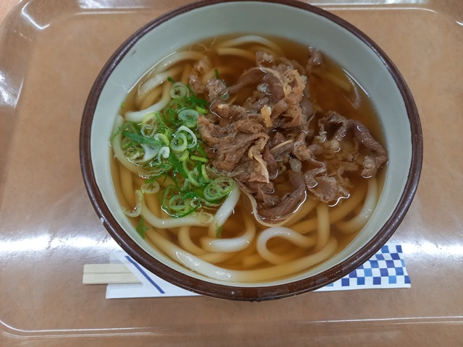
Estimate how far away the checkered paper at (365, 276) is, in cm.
20.9
